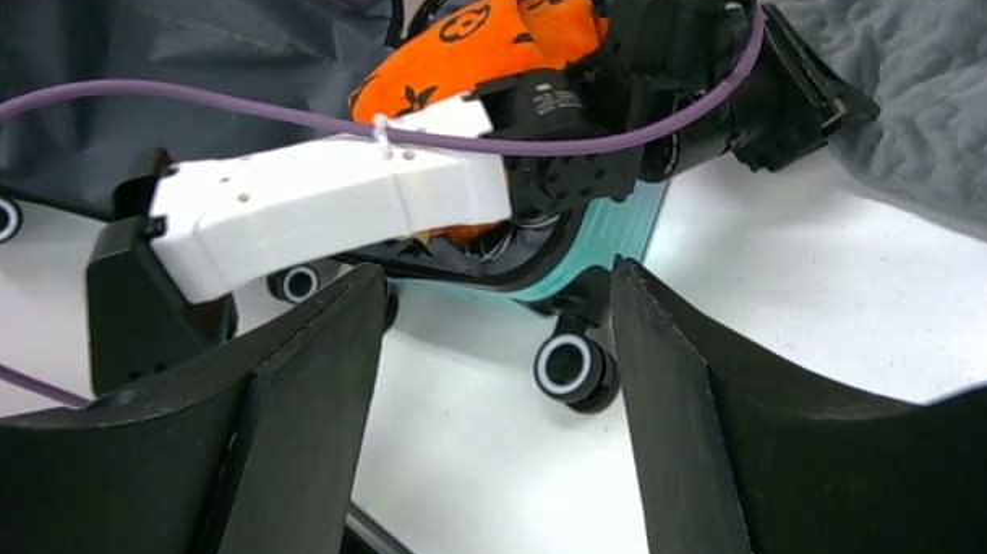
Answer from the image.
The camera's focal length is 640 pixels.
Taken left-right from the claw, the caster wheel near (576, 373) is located 48 millimetres right.
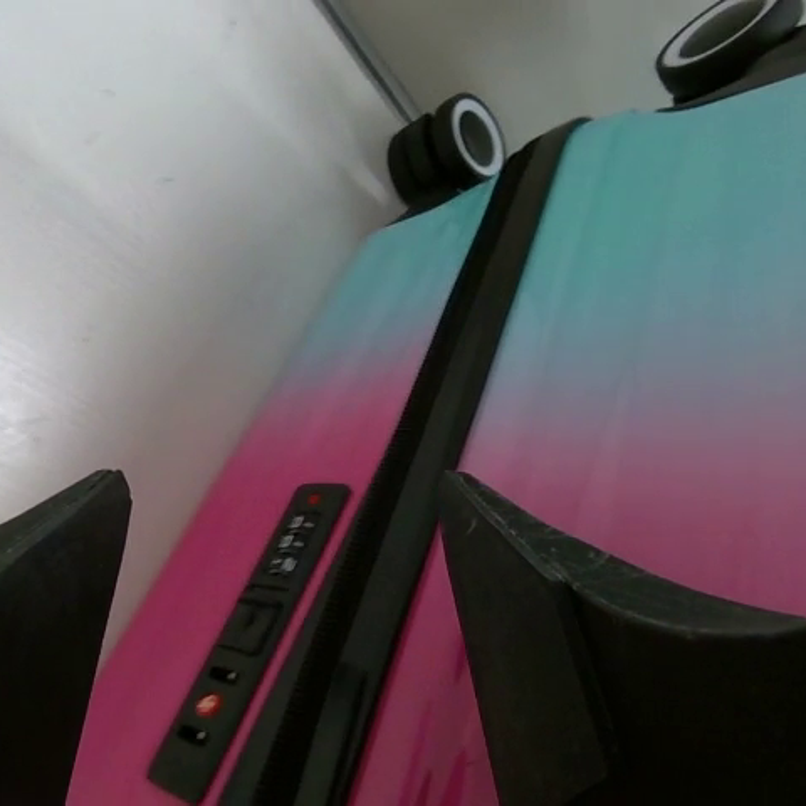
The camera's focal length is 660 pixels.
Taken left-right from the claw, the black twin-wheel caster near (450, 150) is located 87 millimetres right.
